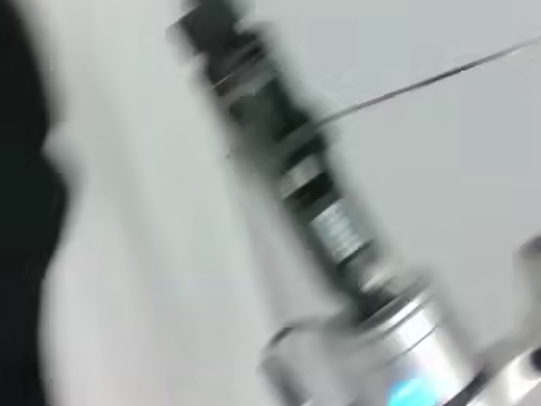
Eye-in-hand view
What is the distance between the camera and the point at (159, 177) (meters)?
Roughly 0.481 meters from the viewpoint.
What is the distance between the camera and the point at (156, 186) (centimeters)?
About 47.2 centimeters from the camera.
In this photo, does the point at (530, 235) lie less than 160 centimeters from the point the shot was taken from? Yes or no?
yes
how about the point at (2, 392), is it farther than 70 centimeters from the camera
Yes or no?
no
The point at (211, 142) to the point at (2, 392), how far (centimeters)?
Around 31.9 centimeters, point to point.
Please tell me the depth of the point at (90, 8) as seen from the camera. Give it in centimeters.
45.4 centimeters or so.
